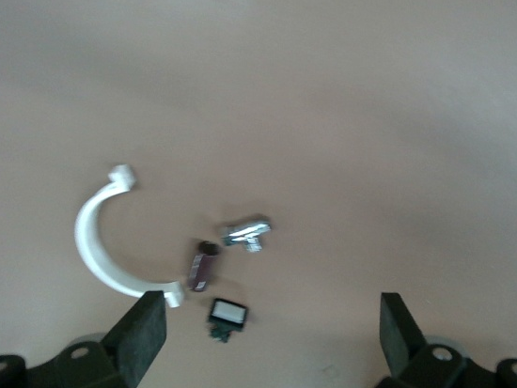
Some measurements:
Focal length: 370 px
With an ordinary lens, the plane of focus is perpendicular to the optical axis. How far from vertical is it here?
65 degrees.
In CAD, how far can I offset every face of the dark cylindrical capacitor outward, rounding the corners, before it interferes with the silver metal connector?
17 millimetres.
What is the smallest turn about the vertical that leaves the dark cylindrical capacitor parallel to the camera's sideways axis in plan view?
71 degrees.
